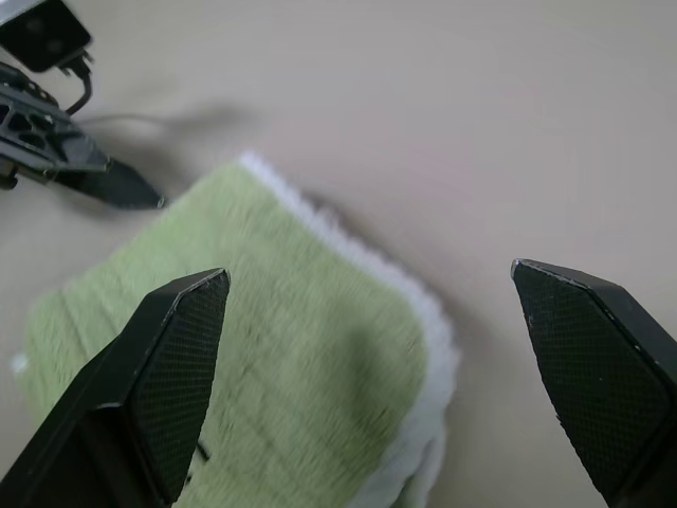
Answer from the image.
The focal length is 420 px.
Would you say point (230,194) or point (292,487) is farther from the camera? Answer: point (230,194)
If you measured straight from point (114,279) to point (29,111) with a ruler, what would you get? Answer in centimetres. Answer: around 10.1 centimeters
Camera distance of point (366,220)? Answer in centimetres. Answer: around 21.3 centimeters
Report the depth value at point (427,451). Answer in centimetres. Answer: around 13.4 centimeters
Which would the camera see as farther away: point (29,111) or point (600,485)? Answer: point (29,111)
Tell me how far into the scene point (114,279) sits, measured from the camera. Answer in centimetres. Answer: around 19.6 centimeters
